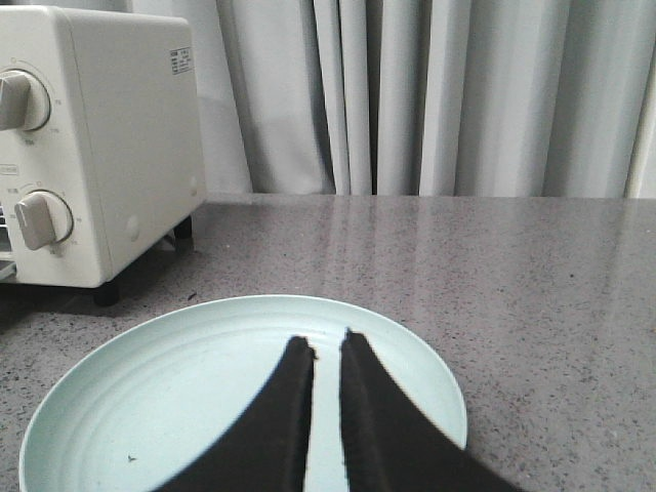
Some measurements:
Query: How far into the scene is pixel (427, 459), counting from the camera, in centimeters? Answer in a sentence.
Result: The distance from the camera to pixel (427, 459) is 6.7 centimeters.
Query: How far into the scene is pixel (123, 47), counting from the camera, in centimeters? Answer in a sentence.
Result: The distance from the camera to pixel (123, 47) is 35.3 centimeters.
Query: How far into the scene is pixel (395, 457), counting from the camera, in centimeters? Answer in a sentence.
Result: The distance from the camera to pixel (395, 457) is 7.5 centimeters.
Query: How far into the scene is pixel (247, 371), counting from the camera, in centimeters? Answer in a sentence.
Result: The distance from the camera to pixel (247, 371) is 29.8 centimeters.
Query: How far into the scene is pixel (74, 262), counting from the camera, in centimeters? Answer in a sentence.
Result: The distance from the camera to pixel (74, 262) is 34.1 centimeters.
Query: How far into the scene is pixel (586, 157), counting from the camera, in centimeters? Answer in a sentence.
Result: The distance from the camera to pixel (586, 157) is 65.2 centimeters.
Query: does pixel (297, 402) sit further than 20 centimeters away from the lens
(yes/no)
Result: No.
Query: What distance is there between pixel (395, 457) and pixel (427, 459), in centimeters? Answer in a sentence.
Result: The estimated distance from pixel (427, 459) to pixel (395, 457) is 0.9 centimeters.
